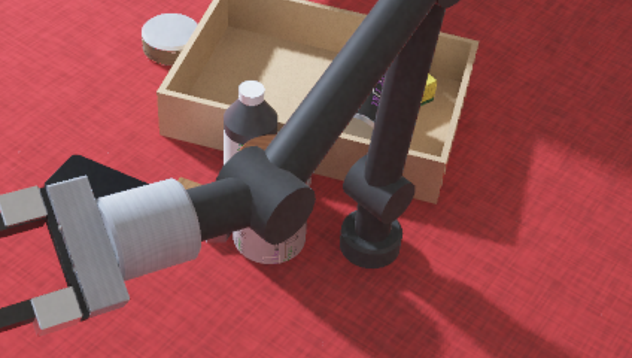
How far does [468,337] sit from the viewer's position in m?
1.129

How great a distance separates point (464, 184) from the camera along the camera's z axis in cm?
130.2

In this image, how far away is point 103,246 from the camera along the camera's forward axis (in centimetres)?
74.6

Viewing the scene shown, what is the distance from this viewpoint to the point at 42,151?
129.2 cm

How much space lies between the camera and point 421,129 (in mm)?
1367

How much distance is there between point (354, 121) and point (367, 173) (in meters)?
0.157

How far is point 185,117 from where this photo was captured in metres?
1.291

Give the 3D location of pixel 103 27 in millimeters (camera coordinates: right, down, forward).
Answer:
(-312, -222, 1477)

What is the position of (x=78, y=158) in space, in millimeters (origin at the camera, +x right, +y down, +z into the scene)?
(-303, -25, 1276)

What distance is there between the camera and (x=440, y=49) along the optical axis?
1.416m

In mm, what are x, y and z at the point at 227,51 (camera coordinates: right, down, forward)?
(-129, -186, 1454)

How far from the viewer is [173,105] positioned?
4.206 ft

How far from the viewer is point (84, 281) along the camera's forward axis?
28.89 inches
